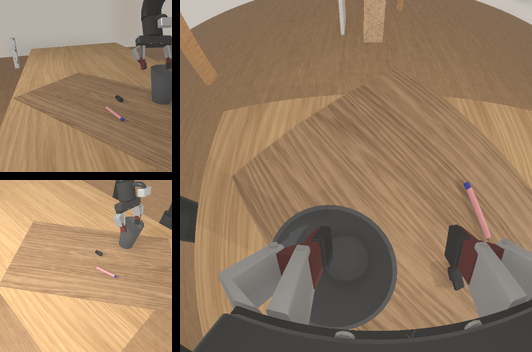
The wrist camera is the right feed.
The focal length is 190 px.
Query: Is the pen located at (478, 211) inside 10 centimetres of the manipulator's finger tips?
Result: no
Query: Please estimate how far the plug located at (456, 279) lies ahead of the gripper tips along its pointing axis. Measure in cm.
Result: 7.2 centimetres
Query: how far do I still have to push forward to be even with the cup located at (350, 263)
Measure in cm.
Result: 8.8 centimetres
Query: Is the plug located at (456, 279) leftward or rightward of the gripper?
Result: right
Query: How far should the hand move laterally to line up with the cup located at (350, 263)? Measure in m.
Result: 0.038 metres to the left
